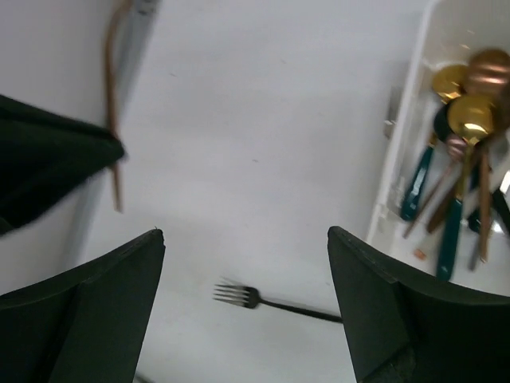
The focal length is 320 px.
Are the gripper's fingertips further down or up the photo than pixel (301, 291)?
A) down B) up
B
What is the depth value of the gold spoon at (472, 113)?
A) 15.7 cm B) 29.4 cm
B
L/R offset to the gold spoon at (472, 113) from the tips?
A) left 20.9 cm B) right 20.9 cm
B
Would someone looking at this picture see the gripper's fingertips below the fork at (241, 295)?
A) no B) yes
A
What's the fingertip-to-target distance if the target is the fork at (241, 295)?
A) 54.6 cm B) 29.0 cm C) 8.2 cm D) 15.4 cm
B
